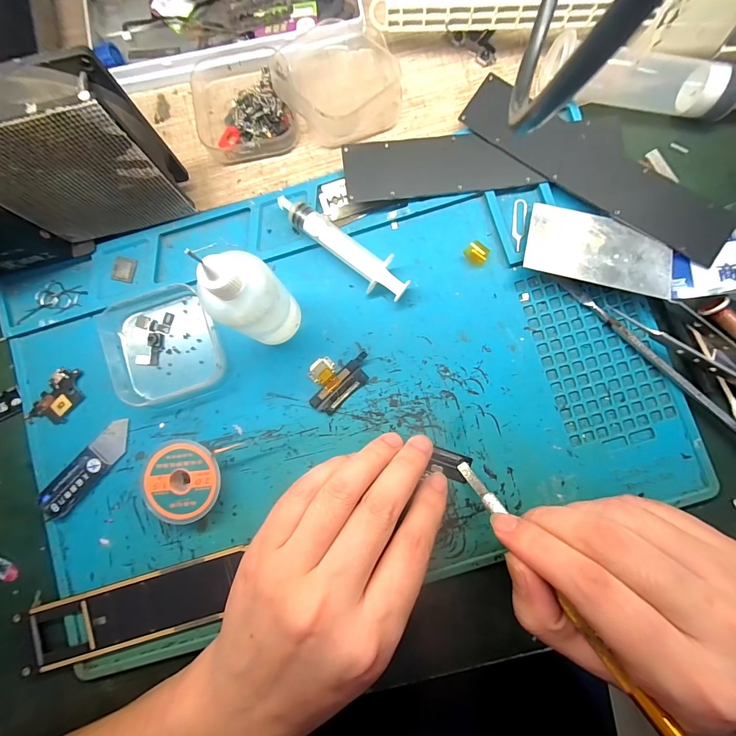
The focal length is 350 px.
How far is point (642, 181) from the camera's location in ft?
0.68

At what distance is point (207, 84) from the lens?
0.23 meters

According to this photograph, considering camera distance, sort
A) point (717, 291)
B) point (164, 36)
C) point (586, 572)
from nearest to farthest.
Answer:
point (586, 572)
point (717, 291)
point (164, 36)

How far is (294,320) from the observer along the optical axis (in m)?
0.21

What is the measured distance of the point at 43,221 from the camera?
0.634 ft

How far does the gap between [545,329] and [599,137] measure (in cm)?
11.8

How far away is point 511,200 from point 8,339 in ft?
1.06

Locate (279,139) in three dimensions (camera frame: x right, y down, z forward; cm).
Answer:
(-5.6, -14.4, 22.3)

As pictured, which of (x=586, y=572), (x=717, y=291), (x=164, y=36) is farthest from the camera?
(x=164, y=36)

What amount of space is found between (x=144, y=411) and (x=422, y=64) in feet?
0.93

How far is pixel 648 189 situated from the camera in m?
0.20

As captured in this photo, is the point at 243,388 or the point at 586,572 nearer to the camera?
the point at 586,572

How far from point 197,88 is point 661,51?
10.92 inches

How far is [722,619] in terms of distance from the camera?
126 millimetres

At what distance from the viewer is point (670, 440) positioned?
0.20 meters

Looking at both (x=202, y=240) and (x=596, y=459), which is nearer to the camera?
(x=596, y=459)

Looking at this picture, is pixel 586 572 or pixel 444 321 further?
pixel 444 321

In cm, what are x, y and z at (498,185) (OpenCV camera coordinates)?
(7.9, -11.0, 21.3)

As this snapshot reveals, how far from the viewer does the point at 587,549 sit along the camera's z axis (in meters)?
0.15

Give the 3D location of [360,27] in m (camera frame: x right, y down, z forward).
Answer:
(-0.005, -0.214, 0.222)

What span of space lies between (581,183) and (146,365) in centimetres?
28.2

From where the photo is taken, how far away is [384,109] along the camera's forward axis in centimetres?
21.6

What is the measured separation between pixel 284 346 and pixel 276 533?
0.10 m
